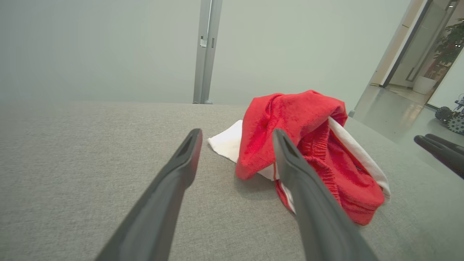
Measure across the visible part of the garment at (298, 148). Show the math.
Real span ≈ 21.8 cm
Endpoints: (254, 98), (366, 224)
Span in pixels = √((366 - 254)² + (224 - 98)²) = 169 px
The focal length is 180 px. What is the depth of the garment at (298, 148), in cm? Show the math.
Distance from the camera = focal length · real span / span in pixels = 180 · 21.8 / 169 = 23.2 cm
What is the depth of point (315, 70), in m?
0.88
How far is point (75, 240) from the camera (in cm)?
15.2
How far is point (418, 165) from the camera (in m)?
0.41
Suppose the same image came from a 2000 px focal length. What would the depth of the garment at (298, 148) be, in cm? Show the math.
Distance from the camera = focal length · real span / span in pixels = 2000 · 21.8 / 169 = 258.0 cm
